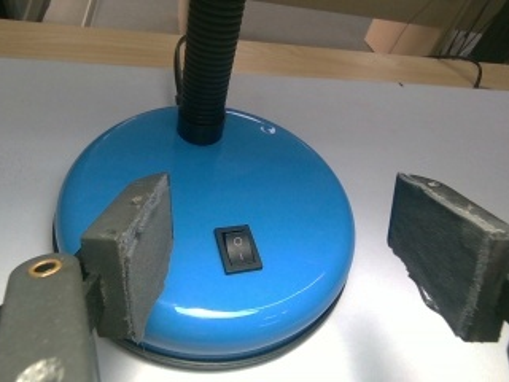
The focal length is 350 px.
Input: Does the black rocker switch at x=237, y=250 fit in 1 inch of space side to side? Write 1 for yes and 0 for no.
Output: 1
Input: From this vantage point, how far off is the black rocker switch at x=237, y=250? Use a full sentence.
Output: The distance between the camera and the black rocker switch at x=237, y=250 comes out to 5.4 inches.
